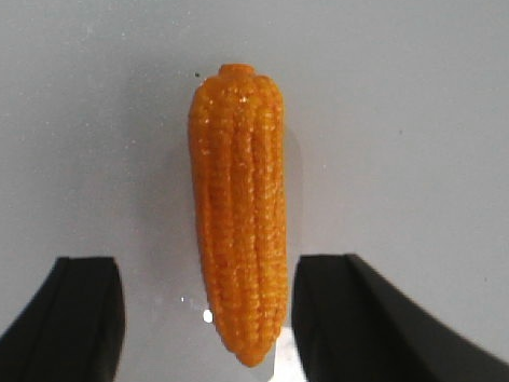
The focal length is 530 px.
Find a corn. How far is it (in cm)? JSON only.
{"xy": [237, 111], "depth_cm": 24.3}
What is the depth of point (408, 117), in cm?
27.9
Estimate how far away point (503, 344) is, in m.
0.27
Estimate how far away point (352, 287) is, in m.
0.10
